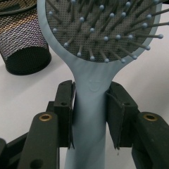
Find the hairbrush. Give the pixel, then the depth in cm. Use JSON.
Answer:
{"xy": [100, 42], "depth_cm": 7.9}

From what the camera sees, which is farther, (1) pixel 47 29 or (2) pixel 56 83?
(2) pixel 56 83

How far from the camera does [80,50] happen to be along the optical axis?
0.258ft

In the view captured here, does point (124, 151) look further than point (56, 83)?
No

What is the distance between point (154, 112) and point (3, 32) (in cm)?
21.7

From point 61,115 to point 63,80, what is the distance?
0.159m

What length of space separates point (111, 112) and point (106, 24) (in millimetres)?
46

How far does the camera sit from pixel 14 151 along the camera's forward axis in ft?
0.203

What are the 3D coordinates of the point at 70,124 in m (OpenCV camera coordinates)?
(-0.007, 0.020, 0.075)

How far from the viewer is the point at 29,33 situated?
20.9cm

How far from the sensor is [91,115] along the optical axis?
0.290ft

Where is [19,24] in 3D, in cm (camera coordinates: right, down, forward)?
(-8.6, -7.9, 19.5)

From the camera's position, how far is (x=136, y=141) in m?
0.072

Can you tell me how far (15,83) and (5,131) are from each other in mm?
84

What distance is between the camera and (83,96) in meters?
0.089

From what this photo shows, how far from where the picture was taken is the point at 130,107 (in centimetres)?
7.4

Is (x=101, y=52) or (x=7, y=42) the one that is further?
(x=7, y=42)

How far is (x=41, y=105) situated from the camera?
0.643 ft
